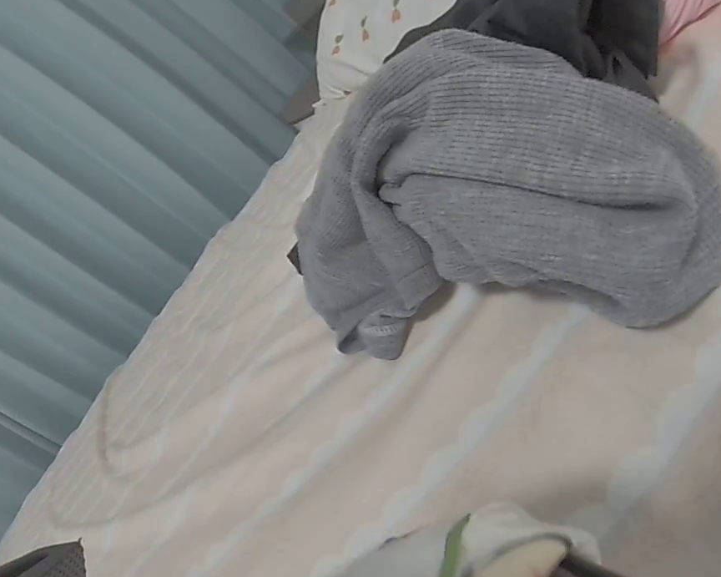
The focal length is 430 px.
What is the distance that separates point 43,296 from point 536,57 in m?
1.35

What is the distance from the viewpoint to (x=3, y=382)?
3.424 ft

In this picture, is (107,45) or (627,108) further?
(107,45)

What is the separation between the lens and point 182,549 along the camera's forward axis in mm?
301

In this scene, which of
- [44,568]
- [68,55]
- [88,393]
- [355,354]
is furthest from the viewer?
[88,393]

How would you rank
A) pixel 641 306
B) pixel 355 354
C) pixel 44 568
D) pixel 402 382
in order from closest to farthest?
1. pixel 44 568
2. pixel 641 306
3. pixel 402 382
4. pixel 355 354

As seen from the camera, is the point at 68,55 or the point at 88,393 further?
the point at 88,393

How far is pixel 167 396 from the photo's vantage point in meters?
0.55

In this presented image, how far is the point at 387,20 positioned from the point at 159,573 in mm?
771

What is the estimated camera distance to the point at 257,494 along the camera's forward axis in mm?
288

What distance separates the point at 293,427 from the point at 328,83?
2.511 feet

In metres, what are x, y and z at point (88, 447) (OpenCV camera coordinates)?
(-0.548, 0.322, 0.731)

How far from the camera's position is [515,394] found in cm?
20.9

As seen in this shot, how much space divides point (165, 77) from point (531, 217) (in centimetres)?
129.5

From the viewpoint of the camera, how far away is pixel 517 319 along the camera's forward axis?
0.24 metres

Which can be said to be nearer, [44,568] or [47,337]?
[44,568]

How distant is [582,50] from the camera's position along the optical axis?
0.668 feet

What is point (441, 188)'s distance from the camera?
0.693 ft

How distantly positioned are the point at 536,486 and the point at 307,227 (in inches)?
10.00

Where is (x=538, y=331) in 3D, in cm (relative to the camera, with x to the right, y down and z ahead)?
(9.4, 2.1, 22.3)

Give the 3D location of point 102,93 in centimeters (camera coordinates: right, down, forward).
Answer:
(-71.1, -58.1, 104.4)

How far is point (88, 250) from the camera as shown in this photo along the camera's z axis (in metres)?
1.11

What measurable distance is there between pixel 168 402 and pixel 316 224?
364 millimetres
